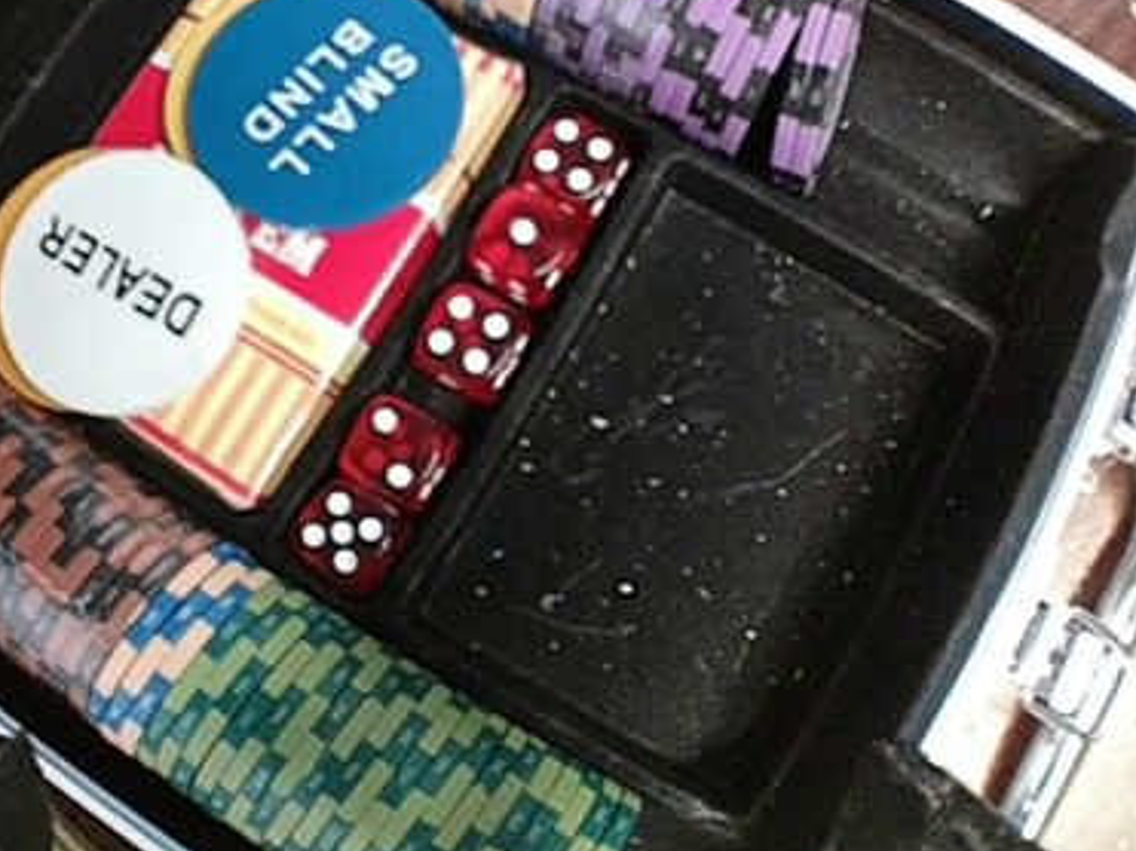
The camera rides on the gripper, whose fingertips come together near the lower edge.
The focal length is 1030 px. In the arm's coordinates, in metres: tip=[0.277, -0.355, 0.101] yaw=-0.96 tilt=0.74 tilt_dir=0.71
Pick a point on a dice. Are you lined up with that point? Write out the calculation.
Dice: at (473, 341)
Spot straight below the gripper: (475, 745)
Error right in the image ≈ -0.002 m
Error up in the image ≈ 0.066 m
Image right, in the arm's axes = (cos(yaw), sin(yaw)) = (cos(-0.96), sin(-0.96)) = (0.574, -0.819)
Image up, in the arm's axes = (-sin(yaw), cos(yaw)) = (0.819, 0.574)
Move = error right × image right + error up × image up = -0.002 × (0.574, -0.819) + 0.066 × (0.819, 0.574) = (0.053, 0.040) m
New position = tip + move = (0.277, -0.355) + (0.053, 0.040) = (0.330, -0.315) m
Distance to move = √(0.053² + 0.040²) = 0.066 m
Lined up (within 0.02 m)? 0.066 ≥ 0.02, so no
